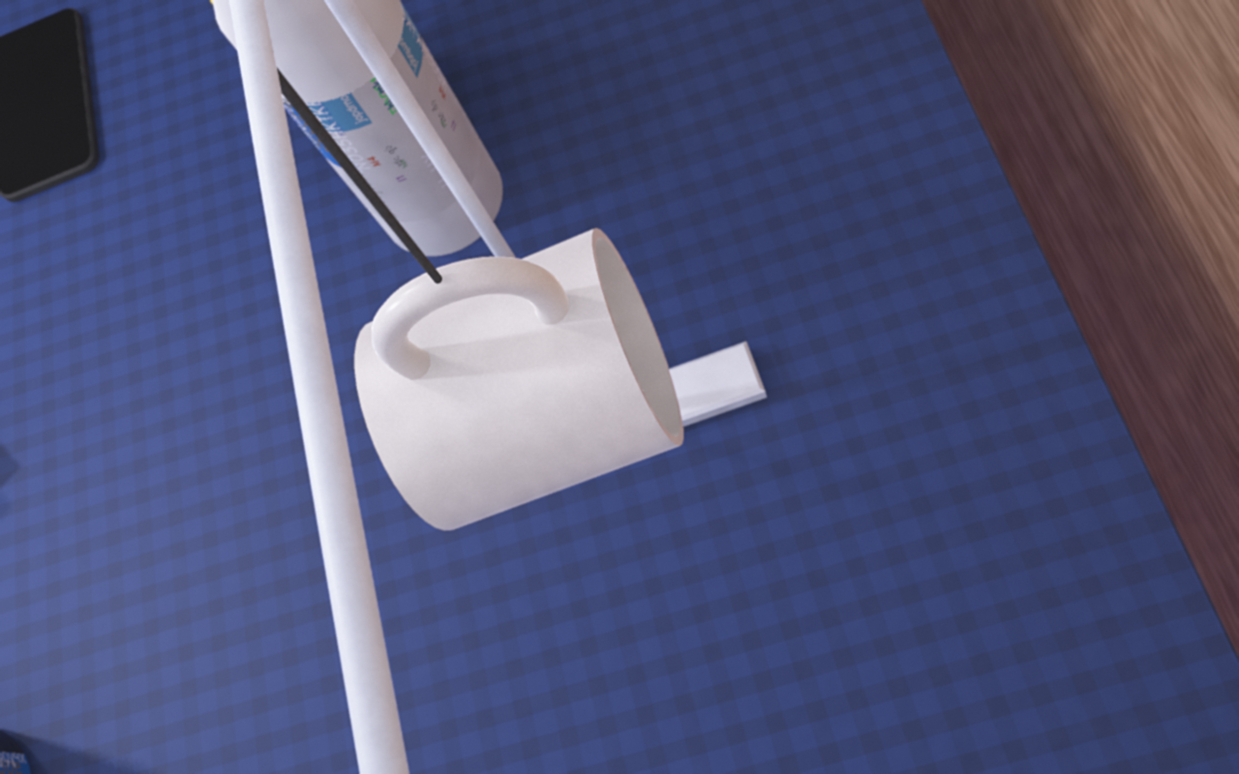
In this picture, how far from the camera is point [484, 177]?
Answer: 24.5 in
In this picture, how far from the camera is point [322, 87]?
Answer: 19.7 in
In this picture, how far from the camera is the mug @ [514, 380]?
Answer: 12.3 in
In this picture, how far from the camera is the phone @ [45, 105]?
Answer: 29.5 in
